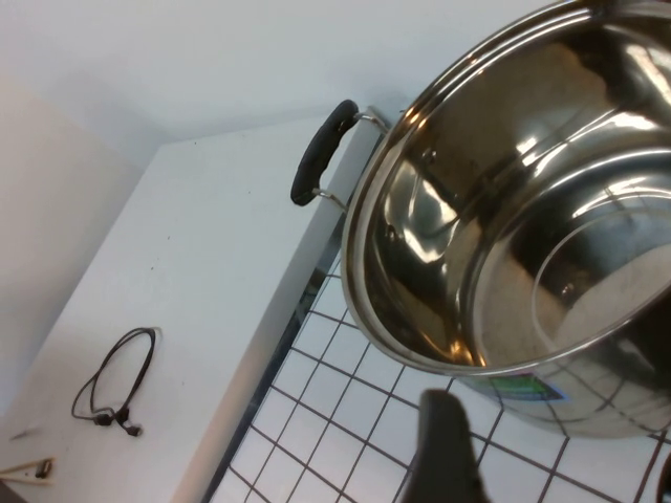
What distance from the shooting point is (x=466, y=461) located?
0.296ft

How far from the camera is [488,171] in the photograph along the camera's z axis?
454 mm

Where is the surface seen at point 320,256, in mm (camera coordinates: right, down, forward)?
(-15, -10, 729)

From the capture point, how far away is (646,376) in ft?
0.936

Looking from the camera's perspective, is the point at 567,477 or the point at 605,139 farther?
the point at 605,139

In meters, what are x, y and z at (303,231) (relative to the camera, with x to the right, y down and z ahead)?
(-0.034, -0.039, 0.718)

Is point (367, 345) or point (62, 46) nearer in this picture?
point (367, 345)

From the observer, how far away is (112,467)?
744mm

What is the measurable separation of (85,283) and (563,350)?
100.8 centimetres

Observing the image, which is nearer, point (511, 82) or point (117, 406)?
point (511, 82)

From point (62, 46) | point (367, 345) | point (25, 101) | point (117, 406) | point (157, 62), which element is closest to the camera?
point (367, 345)

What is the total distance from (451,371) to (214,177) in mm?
729

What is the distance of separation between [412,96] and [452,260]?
29.8 cm

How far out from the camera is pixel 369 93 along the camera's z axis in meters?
0.731

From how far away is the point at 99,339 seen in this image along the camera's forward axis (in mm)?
963

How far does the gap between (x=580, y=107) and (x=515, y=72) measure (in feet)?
0.166

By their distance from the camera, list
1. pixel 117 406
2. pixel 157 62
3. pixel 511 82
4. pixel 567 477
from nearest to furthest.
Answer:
pixel 567 477 < pixel 511 82 < pixel 117 406 < pixel 157 62

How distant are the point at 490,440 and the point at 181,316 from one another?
0.502 m

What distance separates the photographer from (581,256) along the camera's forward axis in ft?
1.430

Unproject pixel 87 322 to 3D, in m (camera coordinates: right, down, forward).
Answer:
(-0.396, 0.092, 1.029)

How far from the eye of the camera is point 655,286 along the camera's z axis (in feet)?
1.292

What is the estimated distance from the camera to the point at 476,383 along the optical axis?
1.032 feet

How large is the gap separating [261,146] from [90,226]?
707 mm
